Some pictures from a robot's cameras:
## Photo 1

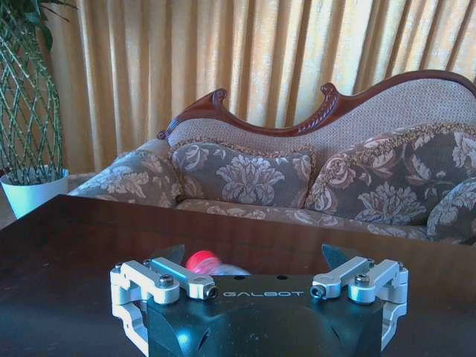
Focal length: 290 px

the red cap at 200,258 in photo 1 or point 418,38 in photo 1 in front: the red cap at 200,258 in photo 1
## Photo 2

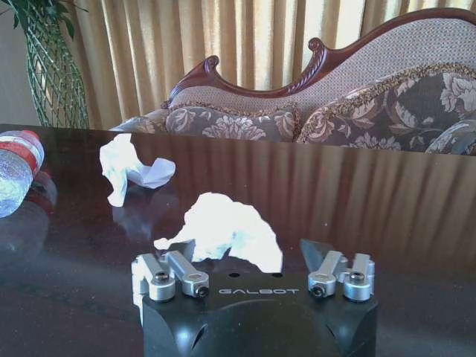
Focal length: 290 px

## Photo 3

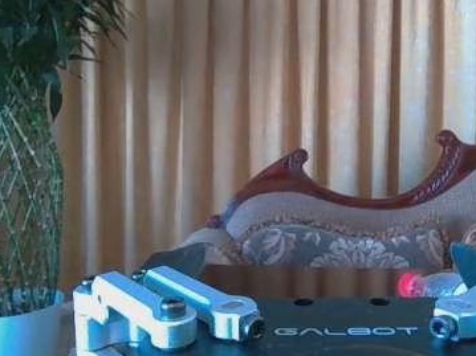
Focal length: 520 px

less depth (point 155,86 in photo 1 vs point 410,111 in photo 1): point 410,111 in photo 1
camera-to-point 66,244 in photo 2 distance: 0.9 ft
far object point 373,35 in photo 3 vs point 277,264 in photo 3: point 373,35 in photo 3
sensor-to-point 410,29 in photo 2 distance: 4.3 ft
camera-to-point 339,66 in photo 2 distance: 4.8 ft
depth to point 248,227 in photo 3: 6.2 ft
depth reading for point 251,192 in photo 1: 4.6 ft
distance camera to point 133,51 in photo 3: 8.4 ft
